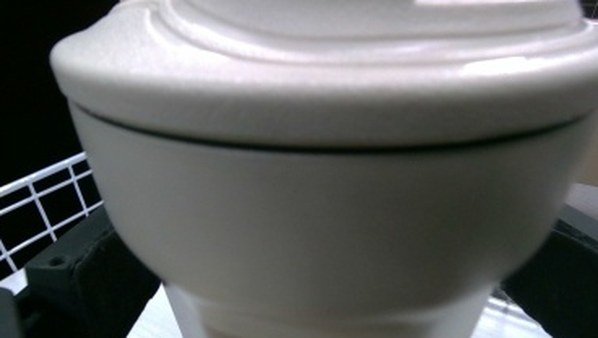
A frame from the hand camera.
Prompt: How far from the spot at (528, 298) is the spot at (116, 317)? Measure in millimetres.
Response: 87

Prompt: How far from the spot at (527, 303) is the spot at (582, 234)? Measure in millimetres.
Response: 19

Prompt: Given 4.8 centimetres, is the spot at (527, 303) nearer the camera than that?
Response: No

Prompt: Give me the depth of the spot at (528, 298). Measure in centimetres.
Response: 7.5

